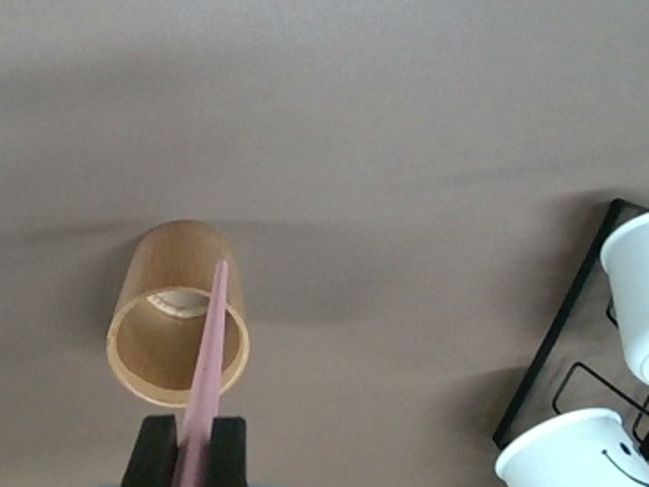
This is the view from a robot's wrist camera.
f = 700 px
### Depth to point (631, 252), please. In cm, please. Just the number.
46.5

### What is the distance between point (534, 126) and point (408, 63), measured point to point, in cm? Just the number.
10.7

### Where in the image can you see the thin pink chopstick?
(204, 399)

